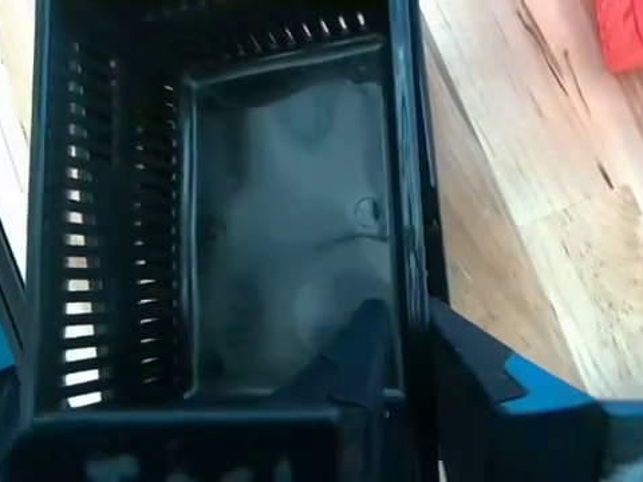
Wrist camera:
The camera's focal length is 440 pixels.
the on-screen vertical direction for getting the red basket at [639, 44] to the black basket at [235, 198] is down
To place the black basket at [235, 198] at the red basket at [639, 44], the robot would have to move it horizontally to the right in the image.
